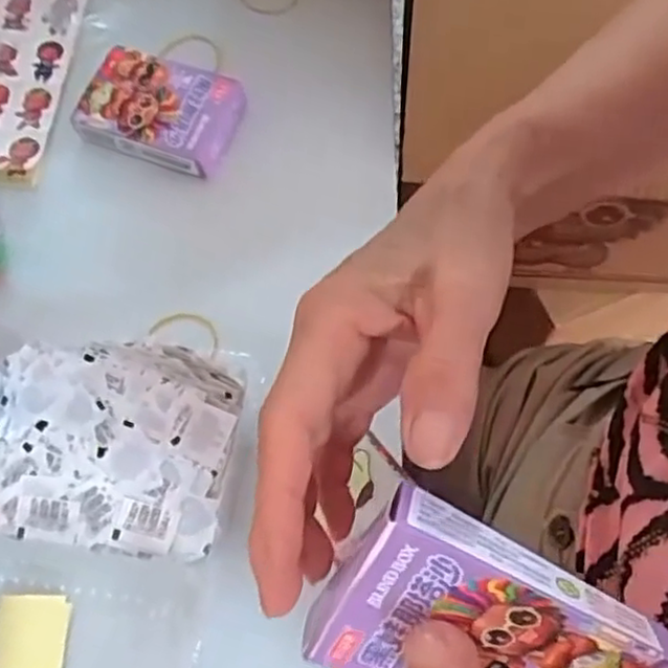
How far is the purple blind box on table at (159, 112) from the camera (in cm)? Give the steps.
Edges: (87, 84), (235, 135)
Actual size ≈ 10.3 cm
Size in pixels = √((235 - 87)² + (135 - 84)²) = 157 px
Focal length ≈ 740 px
Distance from the camera = focal length × actual size / size in pixels = 740 × 10.3 / 157 = 48.5 cm
